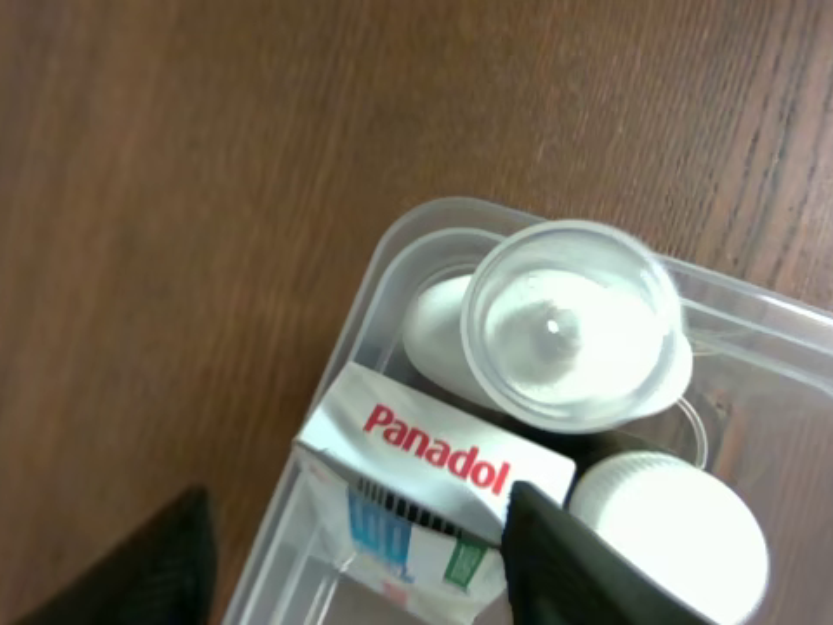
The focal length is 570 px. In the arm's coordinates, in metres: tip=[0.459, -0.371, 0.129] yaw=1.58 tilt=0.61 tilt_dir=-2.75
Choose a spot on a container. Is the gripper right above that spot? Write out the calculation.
Container: pixel (804, 382)
Spot straight below the gripper: (379, 495)
Offset right in the image ≈ 0.125 m
Offset up in the image ≈ 0.022 m
Image right, in the arm's axes = (cos(yaw), sin(yaw)) = (cos(1.58), sin(1.58)) = (-0.009, 1.000)
Image up, in the arm's axes = (-sin(yaw), cos(yaw)) = (-1.000, -0.009)
Move = offset right × image right + offset up × image up = 0.125 × (-0.009, 1.000) + 0.022 × (-1.000, -0.009) = (-0.023, 0.125) m
Goal = tip + move = (0.459, -0.371) + (-0.023, 0.125) = (0.436, -0.246) m
Length of the move = √((-0.023)² + 0.125²) = 0.127 m
Lined up (within 0.02 m)? 0.127 ≥ 0.02, so no
